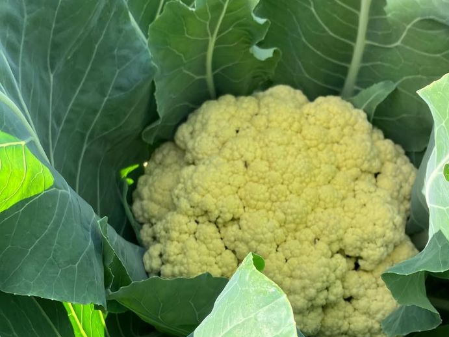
- Which one is deeper in the image, point 207,104 or point 43,310?
- Of point 43,310 and point 207,104, the more distant from the viewpoint is point 207,104.
- From the camera, how far is the large green leaf near 213,32?
- From the lens, the large green leaf near 213,32 is about 63.0 cm away.
- How far into the scene is point 362,106, counting from the camera?
- Seen from the camera, point 362,106 lies at a depth of 68.3 cm.
- Quick one: depth of the cauliflower?
- The cauliflower lies at roughly 64.3 cm from the camera.
- In the actual world, the large green leaf near 213,32 is how far from the cauliflower near 285,208?
- The real-world distance between the large green leaf near 213,32 and the cauliflower near 285,208 is approximately 10.9 cm.
